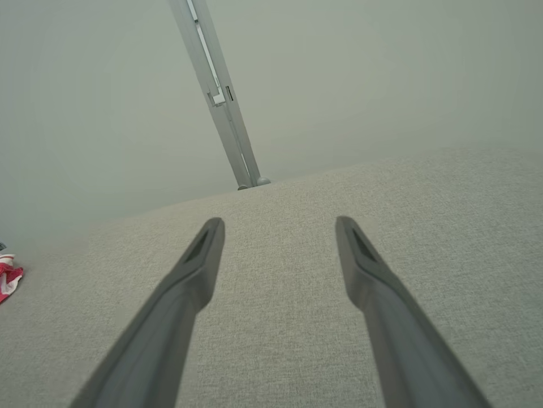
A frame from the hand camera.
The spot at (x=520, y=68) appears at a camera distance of 617mm.
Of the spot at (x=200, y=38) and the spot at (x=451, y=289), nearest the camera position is the spot at (x=451, y=289).
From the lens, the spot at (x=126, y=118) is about 737mm away.
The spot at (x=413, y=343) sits 64mm from the camera.
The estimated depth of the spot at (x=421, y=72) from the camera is 641mm.
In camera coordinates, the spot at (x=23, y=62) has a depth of 674mm.
